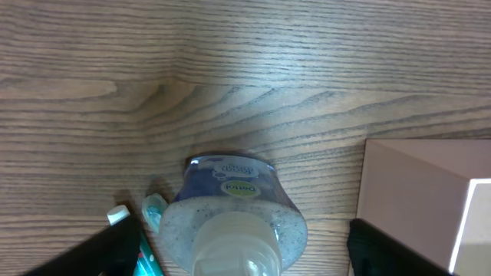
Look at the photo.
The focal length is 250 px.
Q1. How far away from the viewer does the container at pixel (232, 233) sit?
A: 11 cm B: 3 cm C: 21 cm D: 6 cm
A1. A

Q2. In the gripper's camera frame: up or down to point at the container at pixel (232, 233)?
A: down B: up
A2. A

